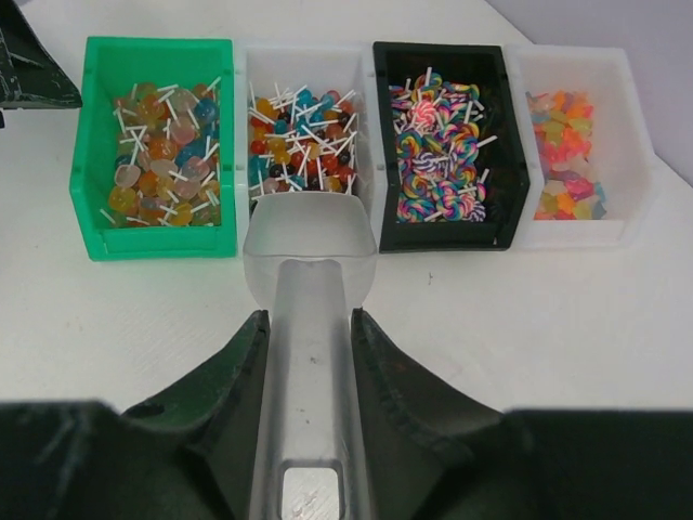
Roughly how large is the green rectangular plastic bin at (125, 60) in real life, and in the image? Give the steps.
Physical span ≈ 18.1 cm
Edge pixels: (150, 39), (153, 257)
Span in the image = √((153 - 150)² + (257 - 39)²) = 218 px
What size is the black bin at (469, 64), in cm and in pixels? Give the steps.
Physical span ≈ 18.2 cm
Edge pixels: (449, 45), (455, 249)
Span in the image = √((455 - 449)² + (249 - 45)²) = 204 px
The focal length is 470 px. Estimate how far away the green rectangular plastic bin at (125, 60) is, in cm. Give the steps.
Depth = focal length · physical span / span in the image = 470 · 18.1 / 218 = 39.0 cm
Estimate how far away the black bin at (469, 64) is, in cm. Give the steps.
Depth = focal length · physical span / span in the image = 470 · 18.2 / 204 = 41.9 cm
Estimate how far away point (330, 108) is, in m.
0.44
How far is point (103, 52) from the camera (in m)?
0.38
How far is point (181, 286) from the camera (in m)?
0.41
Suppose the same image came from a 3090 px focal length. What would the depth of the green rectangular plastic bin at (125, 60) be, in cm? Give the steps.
Depth = focal length · physical span / span in the image = 3090 · 18.1 / 218 = 256.6 cm
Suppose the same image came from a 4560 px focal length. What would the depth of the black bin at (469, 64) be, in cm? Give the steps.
Depth = focal length · physical span / span in the image = 4560 · 18.2 / 204 = 406.8 cm
